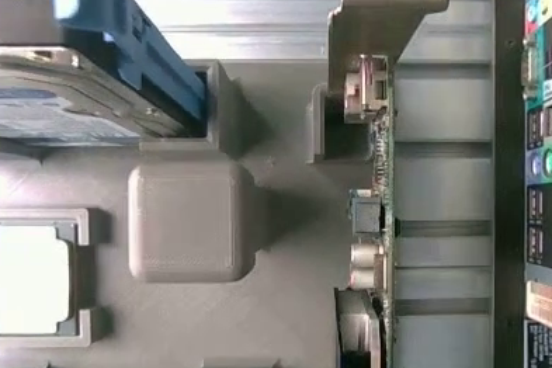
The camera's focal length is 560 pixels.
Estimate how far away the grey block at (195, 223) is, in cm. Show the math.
True size ≈ 3.0 cm
Endpoints: (195, 156), (195, 281)
Size in pixels = 281 − 156 = 125 px
Distance from the camera = focal length × true size / size in pixels = 560 × 3.0 / 125 = 13.4 cm
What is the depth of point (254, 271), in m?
0.27
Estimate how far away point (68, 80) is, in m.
0.14
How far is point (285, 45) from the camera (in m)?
0.28
